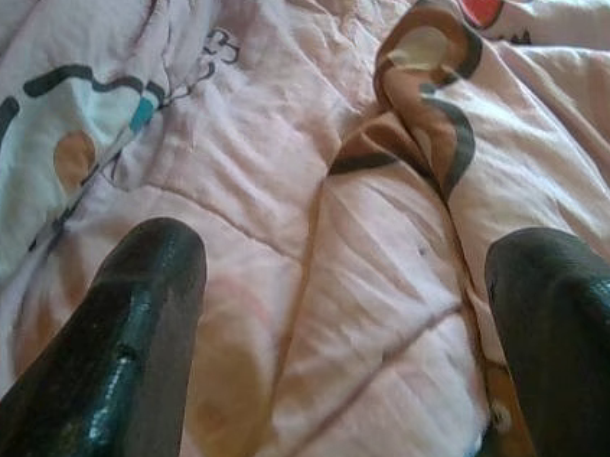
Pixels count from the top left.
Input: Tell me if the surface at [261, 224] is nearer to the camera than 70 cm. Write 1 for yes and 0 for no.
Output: 1
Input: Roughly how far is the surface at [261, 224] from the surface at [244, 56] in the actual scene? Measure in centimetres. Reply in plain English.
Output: Straight-line distance, the surface at [261, 224] to the surface at [244, 56]: 17.4 cm.
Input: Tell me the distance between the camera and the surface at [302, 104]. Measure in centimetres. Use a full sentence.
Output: The distance between the lens and the surface at [302, 104] is 41.7 cm.
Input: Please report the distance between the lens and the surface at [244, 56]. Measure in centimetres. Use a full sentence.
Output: The surface at [244, 56] sits 45.5 cm from the camera.
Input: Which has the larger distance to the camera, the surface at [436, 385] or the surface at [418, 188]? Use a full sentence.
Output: Between the surface at [436, 385] and the surface at [418, 188], the more distant from the lens is the surface at [418, 188].
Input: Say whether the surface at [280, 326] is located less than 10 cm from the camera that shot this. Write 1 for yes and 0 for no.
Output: 0
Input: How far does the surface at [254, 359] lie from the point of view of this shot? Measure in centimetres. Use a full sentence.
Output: From the viewpoint of this photo, the surface at [254, 359] is 28.6 cm away.
